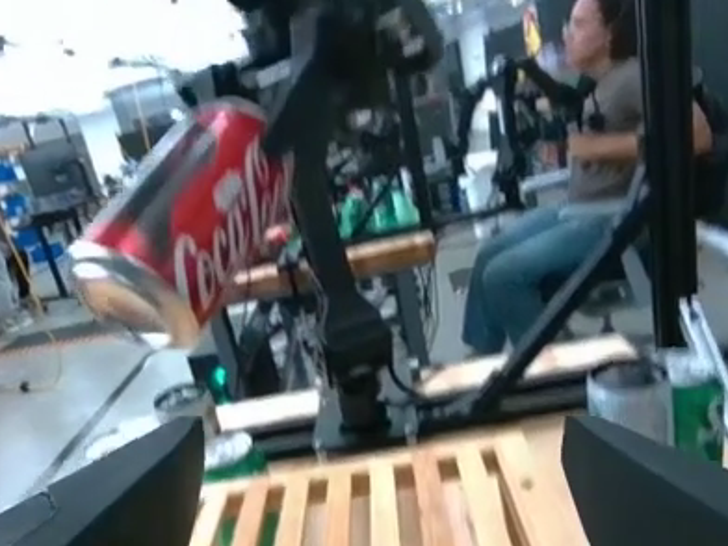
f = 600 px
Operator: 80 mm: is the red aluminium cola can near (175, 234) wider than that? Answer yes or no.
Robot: No
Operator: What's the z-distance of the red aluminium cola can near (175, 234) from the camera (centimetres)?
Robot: Roughly 25.2 cm
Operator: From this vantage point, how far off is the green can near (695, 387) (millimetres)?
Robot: Roughly 479 mm
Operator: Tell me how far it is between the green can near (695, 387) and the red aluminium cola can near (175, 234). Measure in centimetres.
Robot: Roughly 43.0 cm
